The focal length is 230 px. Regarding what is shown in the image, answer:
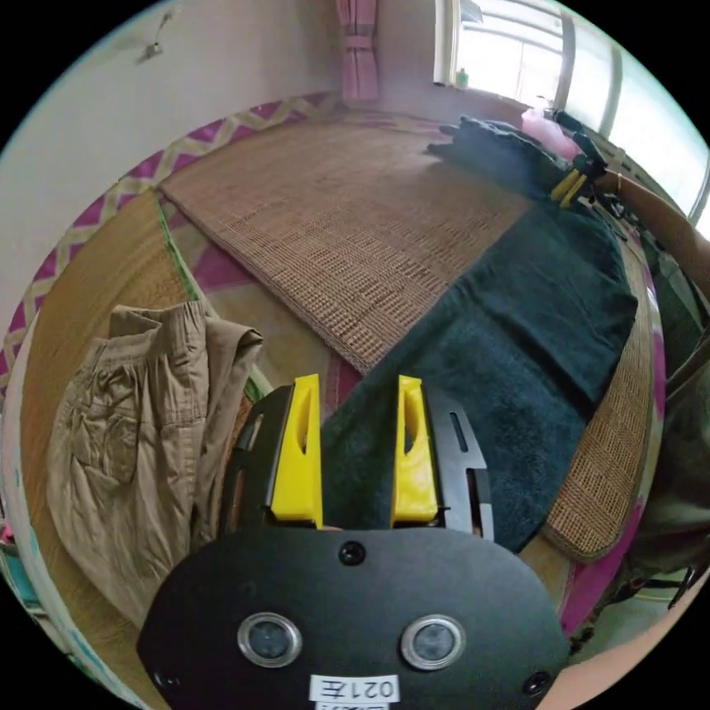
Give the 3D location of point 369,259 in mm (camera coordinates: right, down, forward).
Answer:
(23, -151, 356)

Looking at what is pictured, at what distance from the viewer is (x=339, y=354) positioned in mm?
294

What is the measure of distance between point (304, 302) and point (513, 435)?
0.31m

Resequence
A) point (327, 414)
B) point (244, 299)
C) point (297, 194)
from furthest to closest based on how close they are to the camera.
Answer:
1. point (297, 194)
2. point (244, 299)
3. point (327, 414)

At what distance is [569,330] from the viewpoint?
27.5 centimetres

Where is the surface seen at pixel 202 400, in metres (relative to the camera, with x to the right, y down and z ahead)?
(-0.162, 0.045, 0.214)

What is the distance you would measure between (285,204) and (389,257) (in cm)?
30.7

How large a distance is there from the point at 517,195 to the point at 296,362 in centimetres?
74.2

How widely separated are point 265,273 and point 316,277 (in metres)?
0.09

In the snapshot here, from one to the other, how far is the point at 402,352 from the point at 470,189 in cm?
55.6

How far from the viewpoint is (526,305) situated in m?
0.29

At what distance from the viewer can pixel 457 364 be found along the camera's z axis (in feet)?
0.82

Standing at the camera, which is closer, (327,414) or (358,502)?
(358,502)

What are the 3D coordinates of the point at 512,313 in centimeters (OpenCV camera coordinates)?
(22.4, -6.3, 28.8)

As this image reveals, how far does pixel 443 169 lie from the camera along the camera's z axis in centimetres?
55.4

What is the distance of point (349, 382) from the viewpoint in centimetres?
27.9

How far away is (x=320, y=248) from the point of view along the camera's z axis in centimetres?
37.5

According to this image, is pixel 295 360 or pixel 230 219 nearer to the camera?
pixel 295 360

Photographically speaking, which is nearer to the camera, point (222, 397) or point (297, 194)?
point (222, 397)

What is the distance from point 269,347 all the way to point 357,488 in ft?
0.69

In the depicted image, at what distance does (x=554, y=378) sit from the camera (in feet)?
0.79

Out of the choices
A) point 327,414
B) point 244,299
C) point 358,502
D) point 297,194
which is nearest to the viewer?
point 358,502

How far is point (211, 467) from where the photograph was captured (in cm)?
19.7
